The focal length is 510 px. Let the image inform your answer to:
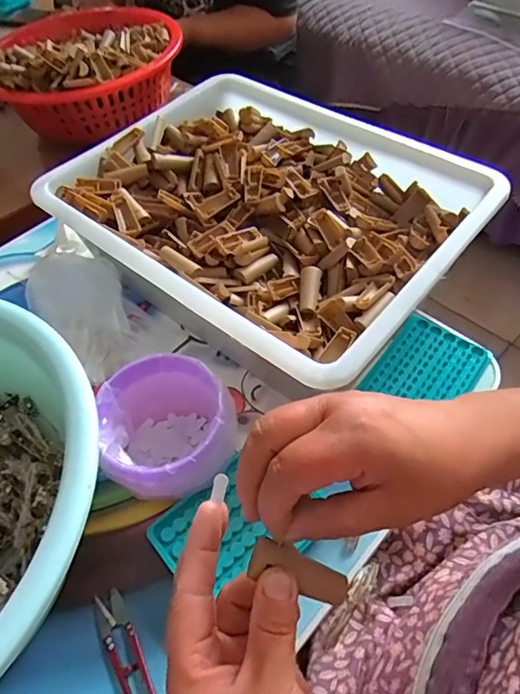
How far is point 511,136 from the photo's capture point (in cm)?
97.2

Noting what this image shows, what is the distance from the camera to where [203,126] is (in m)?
0.612

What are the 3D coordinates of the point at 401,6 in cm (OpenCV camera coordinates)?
(34.9, -83.6, 122.4)

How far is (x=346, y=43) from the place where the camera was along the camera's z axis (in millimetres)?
1214

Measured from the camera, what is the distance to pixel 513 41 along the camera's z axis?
1058mm

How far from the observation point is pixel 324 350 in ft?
1.510

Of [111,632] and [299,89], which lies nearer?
[111,632]

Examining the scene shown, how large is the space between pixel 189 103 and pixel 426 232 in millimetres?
396

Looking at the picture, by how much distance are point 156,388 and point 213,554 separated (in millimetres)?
260

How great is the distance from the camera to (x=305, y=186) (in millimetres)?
567

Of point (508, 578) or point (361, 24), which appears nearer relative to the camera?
point (508, 578)

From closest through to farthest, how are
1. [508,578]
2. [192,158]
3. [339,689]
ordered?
[508,578] → [339,689] → [192,158]

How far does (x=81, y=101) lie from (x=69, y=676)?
2.346ft

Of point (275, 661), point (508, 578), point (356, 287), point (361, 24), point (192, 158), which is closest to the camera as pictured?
point (275, 661)

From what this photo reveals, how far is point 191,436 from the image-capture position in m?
0.497

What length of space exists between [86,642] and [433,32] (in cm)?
129.4

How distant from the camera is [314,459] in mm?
241

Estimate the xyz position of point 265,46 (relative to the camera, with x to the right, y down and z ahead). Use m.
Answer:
(0.013, -0.690, 1.155)

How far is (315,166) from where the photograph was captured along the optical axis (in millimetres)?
589

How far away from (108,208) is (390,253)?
0.298 m

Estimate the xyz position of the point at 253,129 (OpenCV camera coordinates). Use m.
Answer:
(-0.007, -0.261, 0.607)

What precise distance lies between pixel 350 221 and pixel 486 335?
0.765 m

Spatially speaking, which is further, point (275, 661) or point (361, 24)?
point (361, 24)
